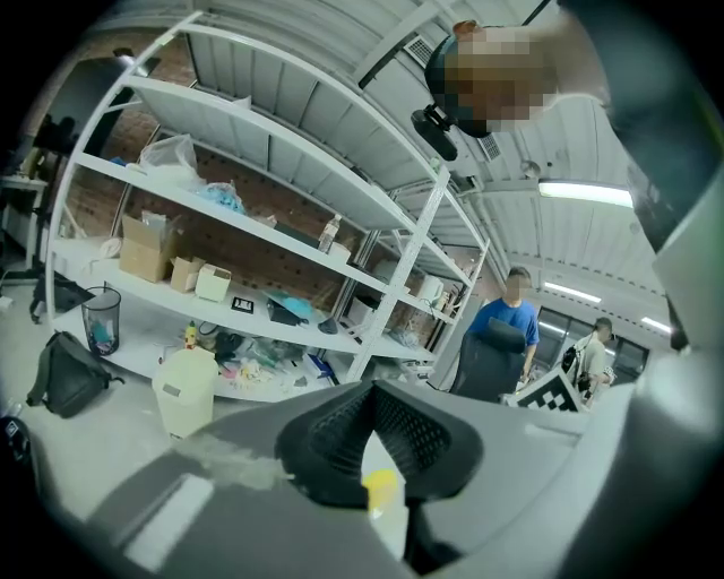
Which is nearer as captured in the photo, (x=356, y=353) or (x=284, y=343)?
(x=356, y=353)

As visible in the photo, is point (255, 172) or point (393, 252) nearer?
point (255, 172)

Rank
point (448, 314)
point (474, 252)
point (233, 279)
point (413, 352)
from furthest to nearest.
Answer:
point (474, 252) → point (448, 314) → point (413, 352) → point (233, 279)

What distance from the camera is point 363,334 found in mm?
1148

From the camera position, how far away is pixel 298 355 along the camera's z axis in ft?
3.916

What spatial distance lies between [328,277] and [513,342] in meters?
1.450

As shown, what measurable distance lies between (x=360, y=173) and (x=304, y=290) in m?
0.953

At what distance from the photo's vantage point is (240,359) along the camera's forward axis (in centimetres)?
86.4

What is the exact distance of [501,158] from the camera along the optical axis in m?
1.212

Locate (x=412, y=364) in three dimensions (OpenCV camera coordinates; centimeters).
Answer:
(42.3, 65.1, 144.2)

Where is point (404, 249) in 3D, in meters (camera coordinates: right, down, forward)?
(0.245, -0.272, 1.039)

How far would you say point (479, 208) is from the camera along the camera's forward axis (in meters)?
1.745

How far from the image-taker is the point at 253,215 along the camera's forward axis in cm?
102.3

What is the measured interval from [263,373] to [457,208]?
1.733 meters

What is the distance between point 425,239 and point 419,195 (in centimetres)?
47.9

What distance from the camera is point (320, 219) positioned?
1.264 m

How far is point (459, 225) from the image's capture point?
132.5cm
